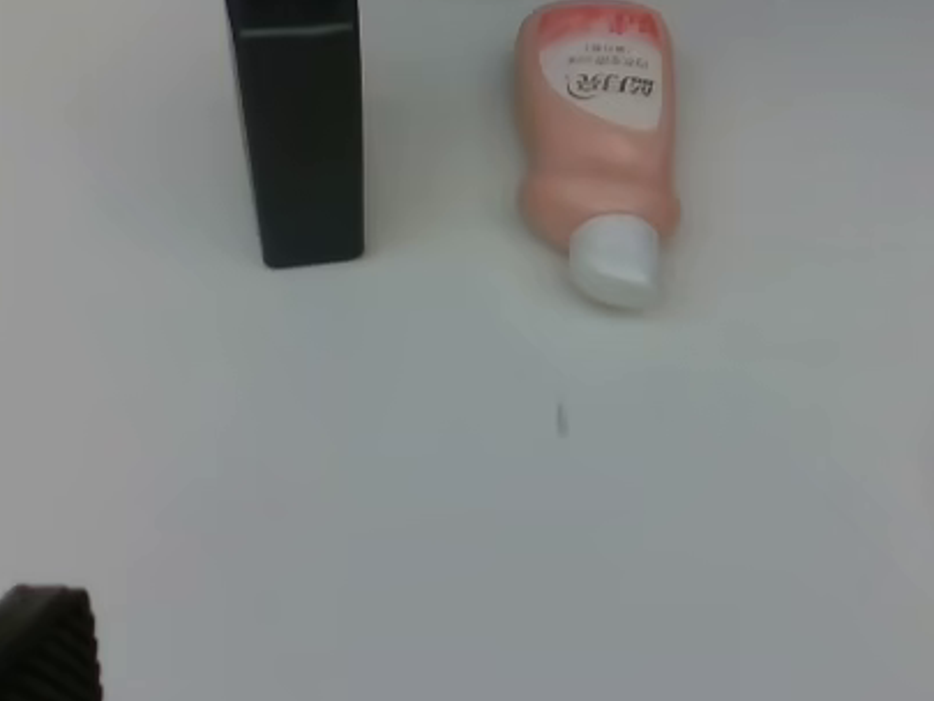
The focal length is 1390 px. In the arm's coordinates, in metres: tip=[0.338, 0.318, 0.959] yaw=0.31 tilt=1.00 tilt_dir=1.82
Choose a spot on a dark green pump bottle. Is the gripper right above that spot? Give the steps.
Dark green pump bottle: at (294, 65)
Where the gripper would land: below the picture
Gap right in the picture ≈ -0.045 m
Gap up in the picture ≈ 0.215 m
Picture right, in the arm's axes = (cos(yaw), sin(yaw)) = (cos(0.31), sin(0.31)) = (0.952, 0.305)
Picture up, in the arm's axes = (-sin(yaw), cos(yaw)) = (-0.305, 0.952)
Move = gap right · picture right + gap up · picture up = -0.045 · (0.952, 0.305) + 0.215 · (-0.305, 0.952) = (-0.108, 0.191) m
New position = tip + move = (0.338, 0.318) + (-0.108, 0.191) = (0.230, 0.509) m
Distance to move = √((-0.108)² + 0.191²) = 0.219 m
Lined up (within 0.02 m)? 0.219 ≥ 0.02, so no
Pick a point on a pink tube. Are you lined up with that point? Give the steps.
Pink tube: at (600, 144)
Where the gripper would land: below the picture
Gap right in the picture ≈ 0.048 m
Gap up in the picture ≈ 0.242 m
Picture right, in the arm's axes = (cos(yaw), sin(yaw)) = (cos(0.31), sin(0.31)) = (0.952, 0.305)
Picture up, in the arm's axes = (-sin(yaw), cos(yaw)) = (-0.305, 0.952)
Move = gap right · picture right + gap up · picture up = 0.048 · (0.952, 0.305) + 0.242 · (-0.305, 0.952) = (-0.028, 0.245) m
New position = tip + move = (0.338, 0.318) + (-0.028, 0.245) = (0.310, 0.563) m
Distance to move = √((-0.028)² + 0.245²) = 0.247 m
Lined up (within 0.02 m)? 0.247 ≥ 0.02, so no
